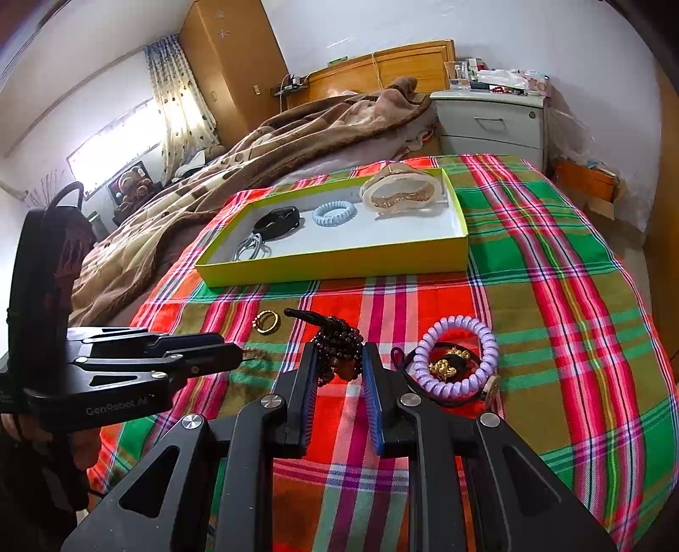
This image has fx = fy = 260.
depth from camera for the yellow-green box at (339, 265)
Roughly is fine. Reply in plain English. -> The estimated depth of the yellow-green box at (339, 265) from the camera is 8 inches.
How far into the scene is the white nightstand at (492, 119), counting from the camera? Roughly is fine. Reply in plain English. -> Measured from the camera, the white nightstand at (492, 119) is 23 inches away.
Compare the depth of point (290, 414) and point (241, 182). Which is farther? Reply in plain English. -> In this photo, of point (290, 414) and point (241, 182), the more distant one is point (241, 182).
delta depth point (143, 139) vs point (531, 184)? Roughly is fine. Reply in plain English. -> Point (143, 139) is more remote from the camera than point (531, 184) by 57 inches.
Which is nearer to us in this shot, point (220, 93) or point (247, 241)? Reply in plain English. -> In the depth comparison of point (220, 93) and point (247, 241), the closer one is point (247, 241).
